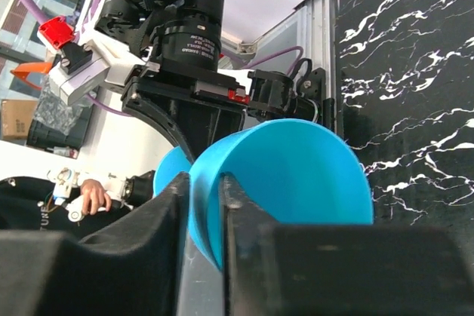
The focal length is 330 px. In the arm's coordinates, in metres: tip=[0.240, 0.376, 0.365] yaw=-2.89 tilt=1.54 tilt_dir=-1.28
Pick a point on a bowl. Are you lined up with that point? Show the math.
Bowl: pixel (293, 173)
Going straight down, the gripper lands at: (315, 212)
Error right in the image ≈ 0.002 m
Error up in the image ≈ 0.019 m
Image right, in the arm's axes = (cos(yaw), sin(yaw)) = (cos(-2.89), sin(-2.89)) = (-0.969, -0.249)
Image up, in the arm's axes = (-sin(yaw), cos(yaw)) = (0.249, -0.969)
Move = error right * image right + error up * image up = 0.002 * (-0.969, -0.249) + 0.019 * (0.249, -0.969) = (0.003, -0.019) m
Target = tip + move = (0.240, 0.376) + (0.003, -0.019) = (0.243, 0.357) m
Length of the move = sqrt(0.003^2 + (-0.019)^2) = 0.019 m
Lined up (within 0.02 m)? 0.019 < 0.02, so yes
